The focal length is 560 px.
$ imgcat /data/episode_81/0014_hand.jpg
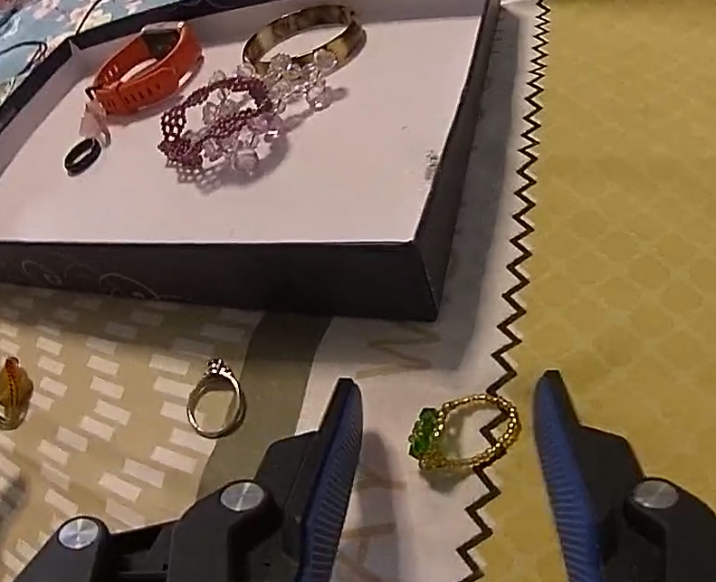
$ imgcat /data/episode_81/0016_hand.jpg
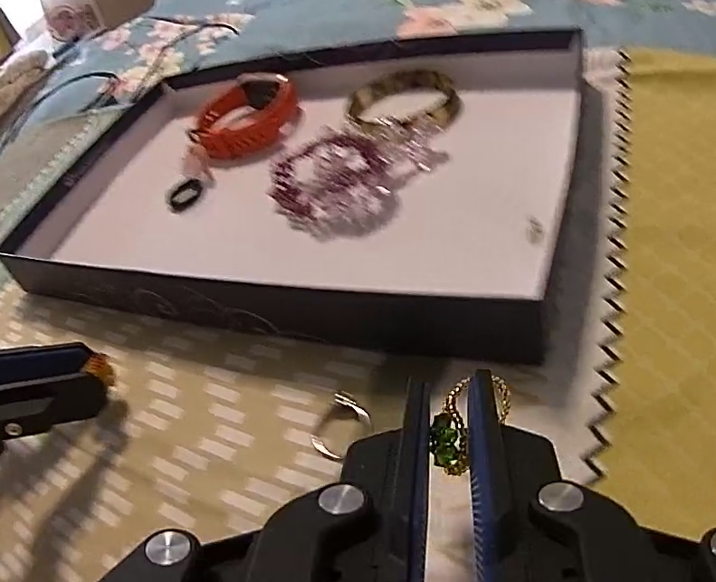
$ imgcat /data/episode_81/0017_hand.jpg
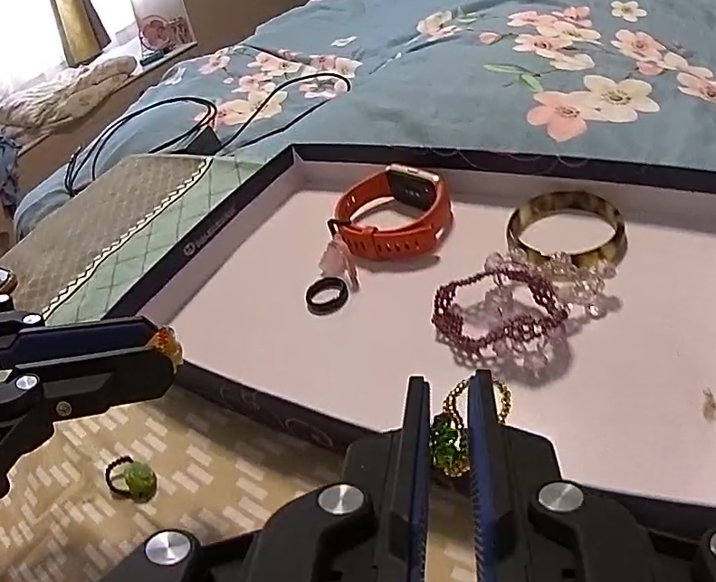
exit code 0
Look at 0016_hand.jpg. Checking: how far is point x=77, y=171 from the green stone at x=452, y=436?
Roughly 12.1 inches in a straight line.
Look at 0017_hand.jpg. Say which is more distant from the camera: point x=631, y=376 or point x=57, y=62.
Point x=57, y=62.
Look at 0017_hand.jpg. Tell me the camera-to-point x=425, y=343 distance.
That's 9.8 inches.
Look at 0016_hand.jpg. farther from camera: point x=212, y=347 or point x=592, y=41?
That's point x=592, y=41.
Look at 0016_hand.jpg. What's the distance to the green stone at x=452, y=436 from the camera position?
The depth is 4.8 inches.
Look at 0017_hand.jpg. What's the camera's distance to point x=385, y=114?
About 22.9 inches from the camera.
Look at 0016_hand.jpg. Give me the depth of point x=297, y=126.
12.3 inches.
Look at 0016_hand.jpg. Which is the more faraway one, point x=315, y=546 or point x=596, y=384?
That's point x=596, y=384.
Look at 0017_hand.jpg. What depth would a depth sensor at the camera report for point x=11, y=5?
It's roughly 75.5 inches from the lens.
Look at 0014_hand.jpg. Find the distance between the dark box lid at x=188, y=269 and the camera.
I'd say 6.2 inches.
